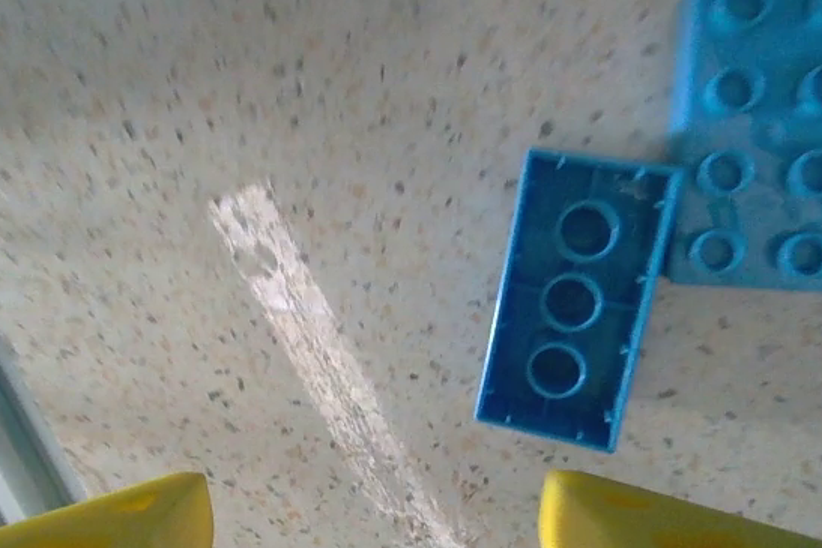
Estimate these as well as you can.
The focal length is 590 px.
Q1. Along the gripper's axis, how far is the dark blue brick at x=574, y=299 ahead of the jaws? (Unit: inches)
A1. The forward offset of the dark blue brick at x=574, y=299 from the gripper's fingertips along the gripper's axis is 1.9 inches.

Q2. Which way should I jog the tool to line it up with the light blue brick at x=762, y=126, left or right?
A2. In this image, the light blue brick at x=762, y=126 sits on the gripper's right.

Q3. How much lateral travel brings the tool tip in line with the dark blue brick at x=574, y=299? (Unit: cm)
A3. The side offset from the fingertips to the dark blue brick at x=574, y=299 works out to 4.5 centimeters to the right.

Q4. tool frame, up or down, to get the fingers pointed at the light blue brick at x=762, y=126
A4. For pointing at the light blue brick at x=762, y=126, the required vertical shift in the gripper's frame is up.

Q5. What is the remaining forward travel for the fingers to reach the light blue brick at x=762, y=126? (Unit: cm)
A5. The along-axis distance from the fingertips to the light blue brick at x=762, y=126 works out to 5.0 centimeters.

